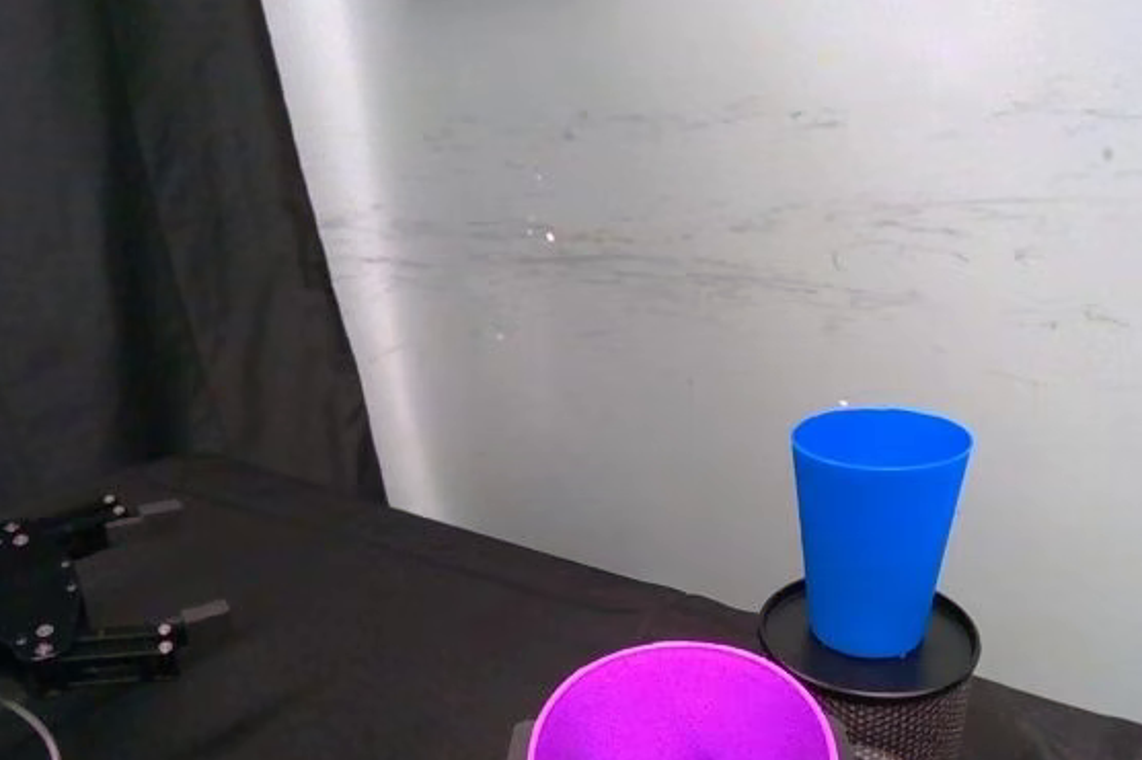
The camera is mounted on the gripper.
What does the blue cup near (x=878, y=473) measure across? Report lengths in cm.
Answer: 5.0 centimetres
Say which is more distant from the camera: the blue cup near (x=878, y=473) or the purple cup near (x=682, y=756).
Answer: the blue cup
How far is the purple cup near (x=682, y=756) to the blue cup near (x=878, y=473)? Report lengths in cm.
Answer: 13.7 centimetres
